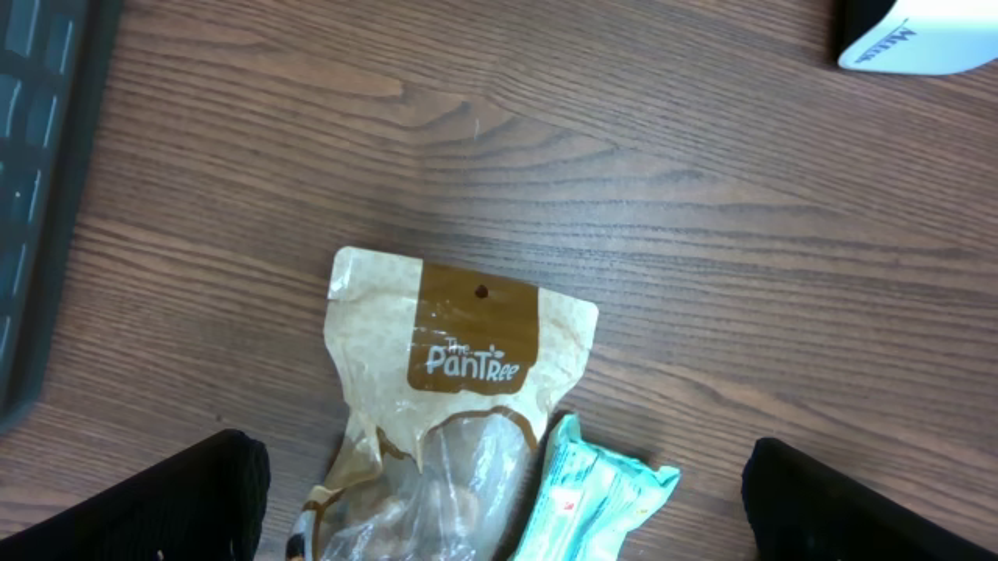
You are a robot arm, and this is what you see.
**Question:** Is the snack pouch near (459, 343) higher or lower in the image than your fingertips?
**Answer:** In the image, the snack pouch near (459, 343) appears higher than the fingertips.

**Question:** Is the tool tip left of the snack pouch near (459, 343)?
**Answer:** No.

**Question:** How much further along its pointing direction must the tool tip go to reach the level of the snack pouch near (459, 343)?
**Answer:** Around 14.2 centimetres to go.

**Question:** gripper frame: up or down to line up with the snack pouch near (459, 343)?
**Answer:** It's down.

